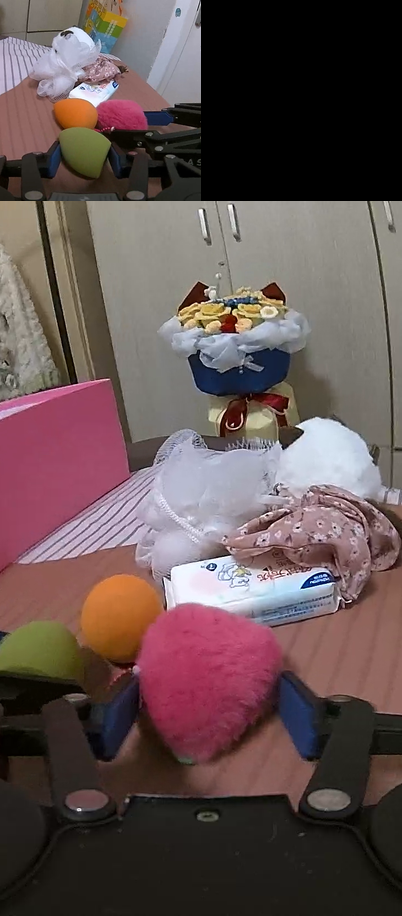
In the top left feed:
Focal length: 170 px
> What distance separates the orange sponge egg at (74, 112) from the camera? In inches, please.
Close to 7 inches.
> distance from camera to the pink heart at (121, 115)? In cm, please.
Around 18 centimeters.
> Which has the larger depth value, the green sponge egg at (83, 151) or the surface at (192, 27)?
It's the surface at (192, 27).
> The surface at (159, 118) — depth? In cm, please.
About 22 centimeters.
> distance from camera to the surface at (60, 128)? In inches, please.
I'd say 8 inches.
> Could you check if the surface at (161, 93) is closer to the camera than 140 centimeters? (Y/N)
Y
